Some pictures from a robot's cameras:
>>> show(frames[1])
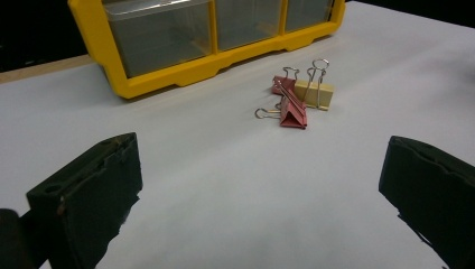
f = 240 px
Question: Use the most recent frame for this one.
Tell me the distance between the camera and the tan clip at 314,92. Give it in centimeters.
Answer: approx. 26.6 cm

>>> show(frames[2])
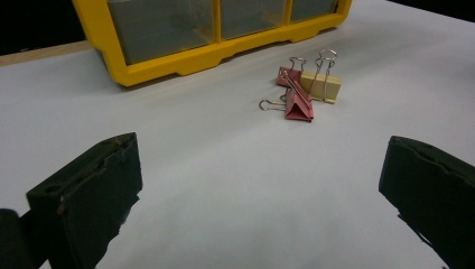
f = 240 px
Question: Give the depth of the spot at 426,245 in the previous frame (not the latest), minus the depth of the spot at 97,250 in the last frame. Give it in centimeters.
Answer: 9.9 cm

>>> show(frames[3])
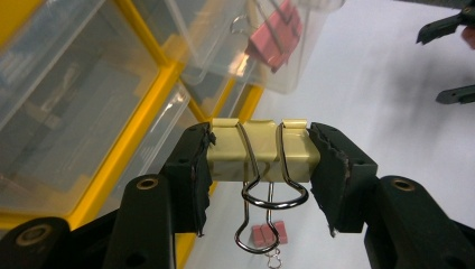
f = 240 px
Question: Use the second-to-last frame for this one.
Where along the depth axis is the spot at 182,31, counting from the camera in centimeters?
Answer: approx. 28.5 cm

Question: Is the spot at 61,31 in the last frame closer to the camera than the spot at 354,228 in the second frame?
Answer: yes

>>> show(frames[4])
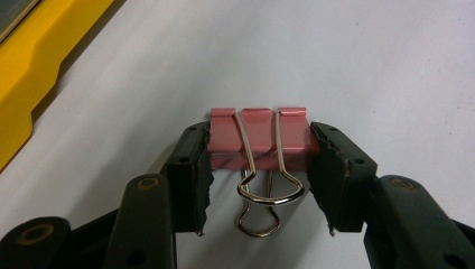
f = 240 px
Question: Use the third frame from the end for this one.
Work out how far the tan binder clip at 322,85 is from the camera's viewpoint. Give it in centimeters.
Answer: approx. 25.8 cm

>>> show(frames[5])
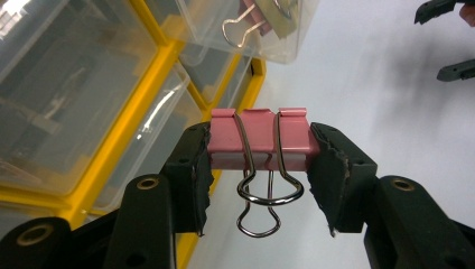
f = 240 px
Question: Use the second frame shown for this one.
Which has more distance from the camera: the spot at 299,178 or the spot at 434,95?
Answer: the spot at 434,95

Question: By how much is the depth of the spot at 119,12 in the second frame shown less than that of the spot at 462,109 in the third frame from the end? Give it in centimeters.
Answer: 11.4 cm

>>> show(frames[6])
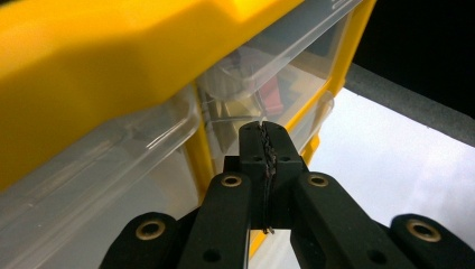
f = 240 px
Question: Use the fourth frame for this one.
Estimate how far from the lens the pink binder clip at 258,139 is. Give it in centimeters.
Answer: approx. 8.6 cm

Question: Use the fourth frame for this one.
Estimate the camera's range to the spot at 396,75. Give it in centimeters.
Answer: approx. 11.7 cm

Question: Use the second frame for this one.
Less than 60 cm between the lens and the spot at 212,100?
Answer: yes

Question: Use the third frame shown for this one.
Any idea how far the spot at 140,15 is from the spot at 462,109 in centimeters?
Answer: approx. 43.0 cm

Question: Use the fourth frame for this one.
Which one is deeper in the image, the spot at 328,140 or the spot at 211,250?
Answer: the spot at 211,250

